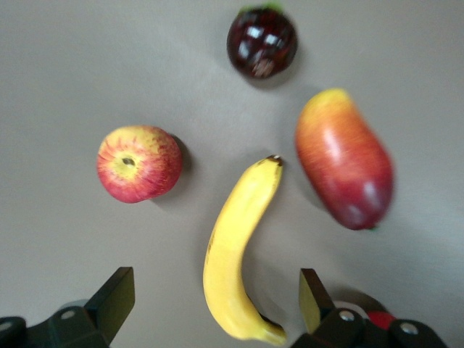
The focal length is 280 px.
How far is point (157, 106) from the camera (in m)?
0.30
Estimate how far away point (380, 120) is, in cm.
26.0
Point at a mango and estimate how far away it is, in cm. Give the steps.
Position in the image: (346, 178)
Edge pixels: (306, 104), (382, 218)
Span in the image = √((382 - 306)² + (218 - 104)²) = 137 px
True span ≈ 11.1 cm
Distance from the camera = focal length × true span / span in the image = 280 × 11.1 / 137 = 22.7 cm
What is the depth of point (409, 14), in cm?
24.7
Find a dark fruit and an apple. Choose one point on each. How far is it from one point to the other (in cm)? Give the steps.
Dark fruit: pixel (261, 40), depth ≈ 22.6 cm
Apple: pixel (139, 163), depth ≈ 24.2 cm
Gap in the image plane ≈ 14.3 cm
Depth gap = 24.2 - 22.6 = 1.6 cm
Straight-line distance = √(gap in the image plane² + depth gap²) = √(14.3² + 1.6²) = 14.4 cm
